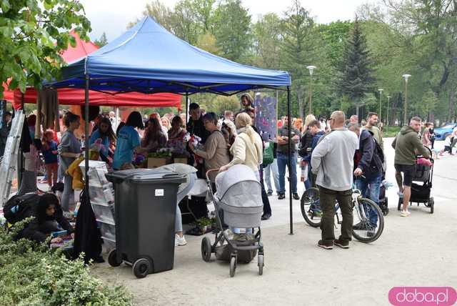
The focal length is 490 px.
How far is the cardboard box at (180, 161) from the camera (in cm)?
816.4
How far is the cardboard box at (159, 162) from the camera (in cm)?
818.0
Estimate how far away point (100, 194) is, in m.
6.078
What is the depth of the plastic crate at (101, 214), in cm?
616.0
